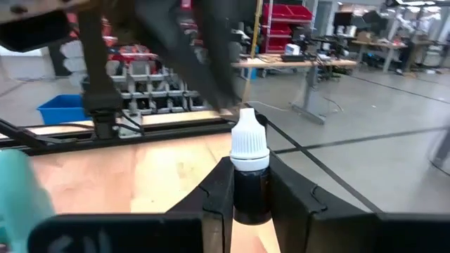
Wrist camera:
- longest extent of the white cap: 2.7cm.
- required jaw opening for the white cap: 1.4cm.
